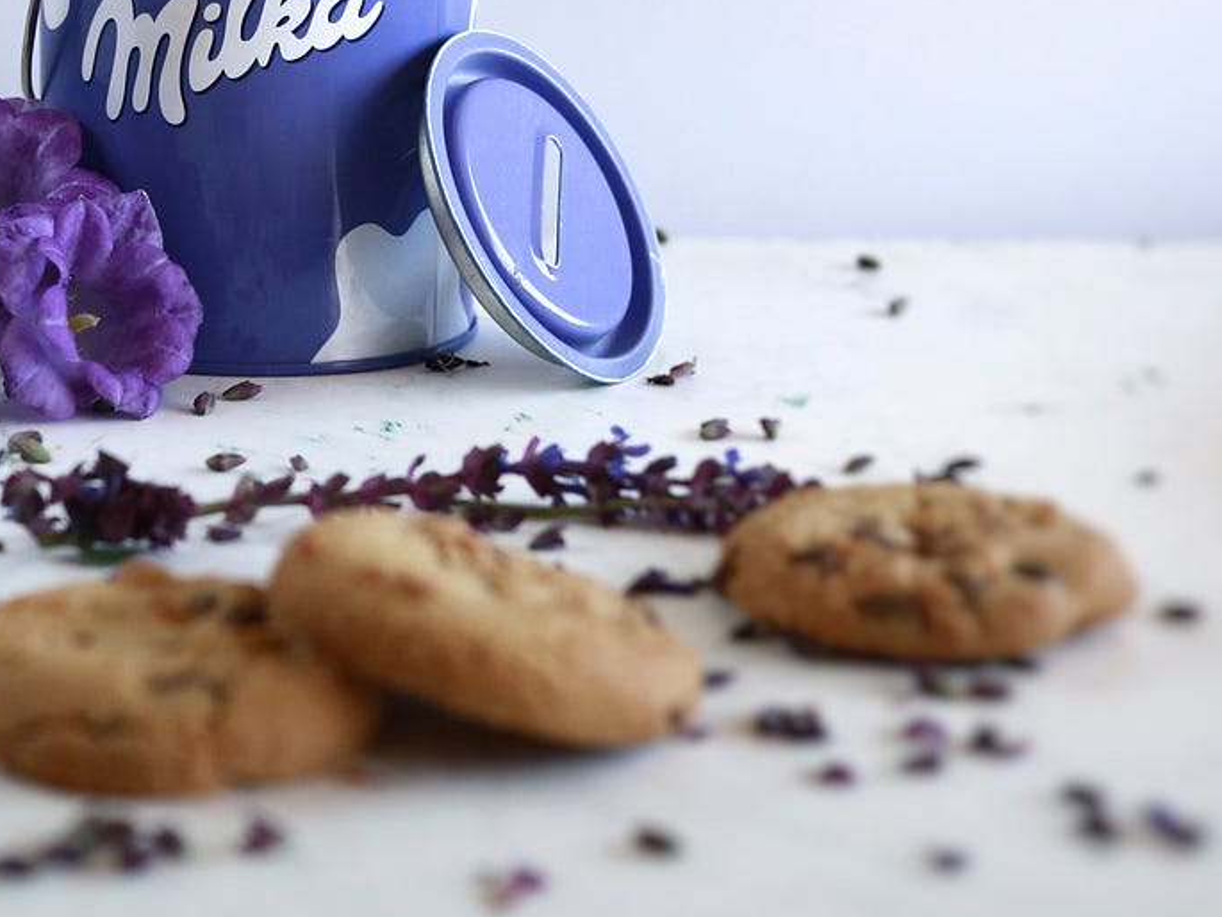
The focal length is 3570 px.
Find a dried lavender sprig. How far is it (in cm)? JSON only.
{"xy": [466, 489], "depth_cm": 64.6}
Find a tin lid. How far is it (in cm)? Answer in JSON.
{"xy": [541, 207], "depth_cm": 73.2}
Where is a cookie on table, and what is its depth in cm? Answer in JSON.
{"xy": [150, 691], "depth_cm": 53.6}
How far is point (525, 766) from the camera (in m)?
0.540
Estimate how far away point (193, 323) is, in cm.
70.2
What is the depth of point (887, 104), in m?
0.894
